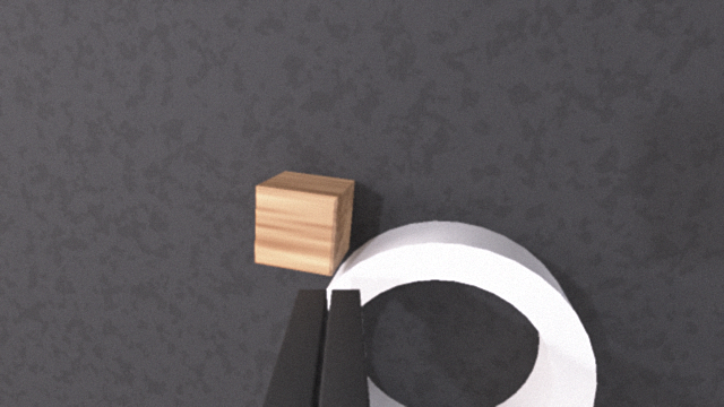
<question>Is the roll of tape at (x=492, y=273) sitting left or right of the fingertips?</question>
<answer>right</answer>
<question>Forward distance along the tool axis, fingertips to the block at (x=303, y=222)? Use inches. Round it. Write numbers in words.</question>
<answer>one inch</answer>
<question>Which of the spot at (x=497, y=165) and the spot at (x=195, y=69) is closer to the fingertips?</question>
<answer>the spot at (x=497, y=165)</answer>
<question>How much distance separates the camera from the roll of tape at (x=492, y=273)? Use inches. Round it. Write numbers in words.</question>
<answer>five inches</answer>
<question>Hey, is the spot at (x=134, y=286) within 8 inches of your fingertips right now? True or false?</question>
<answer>true</answer>
